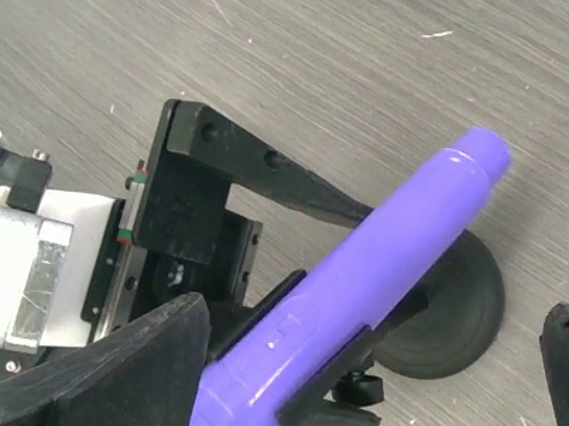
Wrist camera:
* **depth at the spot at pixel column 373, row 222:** 25.1 centimeters.
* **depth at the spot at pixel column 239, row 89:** 52.5 centimeters.
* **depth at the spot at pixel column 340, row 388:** 28.4 centimeters.
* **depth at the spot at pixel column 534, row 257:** 40.5 centimeters.
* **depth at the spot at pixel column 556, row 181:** 41.0 centimeters.
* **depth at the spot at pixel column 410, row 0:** 48.3 centimeters.
